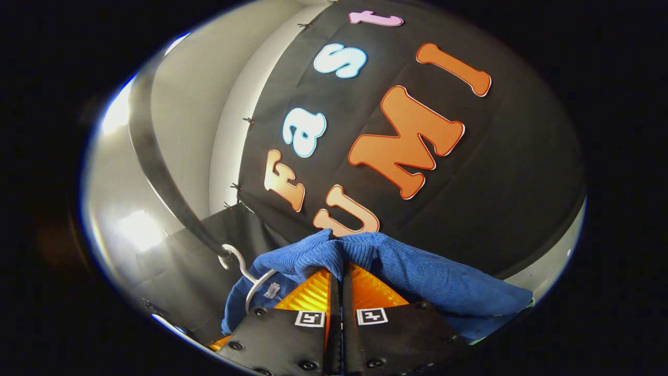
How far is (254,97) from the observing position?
0.803 m

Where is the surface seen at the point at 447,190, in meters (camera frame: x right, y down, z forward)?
(0.415, -0.005, 0.518)

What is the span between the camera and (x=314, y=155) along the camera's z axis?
27.29 inches

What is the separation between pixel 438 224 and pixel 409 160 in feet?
1.074

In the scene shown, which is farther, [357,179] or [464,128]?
[357,179]

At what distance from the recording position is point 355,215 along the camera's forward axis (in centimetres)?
70.5

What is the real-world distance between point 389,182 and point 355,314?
0.575 meters

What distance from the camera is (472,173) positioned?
0.451 meters

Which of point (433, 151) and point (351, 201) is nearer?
point (433, 151)

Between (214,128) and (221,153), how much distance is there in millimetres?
311

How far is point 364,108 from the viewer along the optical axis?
20.86 inches

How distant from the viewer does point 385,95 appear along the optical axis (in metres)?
0.474

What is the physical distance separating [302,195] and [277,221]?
262 millimetres

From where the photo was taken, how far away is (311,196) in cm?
76.6

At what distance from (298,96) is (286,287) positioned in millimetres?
790

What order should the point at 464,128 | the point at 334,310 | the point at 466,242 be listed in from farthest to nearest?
the point at 466,242 > the point at 464,128 > the point at 334,310

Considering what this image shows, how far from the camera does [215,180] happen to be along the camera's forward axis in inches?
45.04

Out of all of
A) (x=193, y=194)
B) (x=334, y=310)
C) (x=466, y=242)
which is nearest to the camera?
(x=334, y=310)

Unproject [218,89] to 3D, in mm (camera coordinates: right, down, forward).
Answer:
(-871, -868, 777)

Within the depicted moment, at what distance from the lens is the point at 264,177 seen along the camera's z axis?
87.0 centimetres

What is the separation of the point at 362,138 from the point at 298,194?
16.67 inches

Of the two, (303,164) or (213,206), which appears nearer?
(303,164)

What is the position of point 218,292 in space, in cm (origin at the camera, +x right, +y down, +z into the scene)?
(-67.7, 66.1, 62.1)
